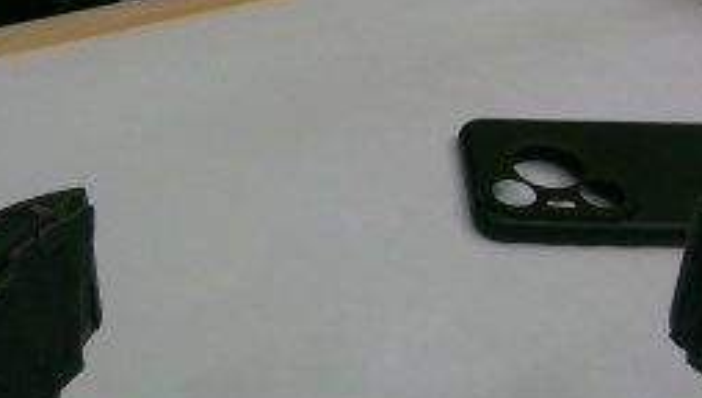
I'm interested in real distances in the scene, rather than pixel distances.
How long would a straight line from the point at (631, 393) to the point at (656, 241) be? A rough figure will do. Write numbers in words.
seven centimetres
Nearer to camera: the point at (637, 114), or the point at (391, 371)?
the point at (391, 371)
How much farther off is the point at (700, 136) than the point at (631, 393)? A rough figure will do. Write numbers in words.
nine centimetres
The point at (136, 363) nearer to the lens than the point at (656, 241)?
yes
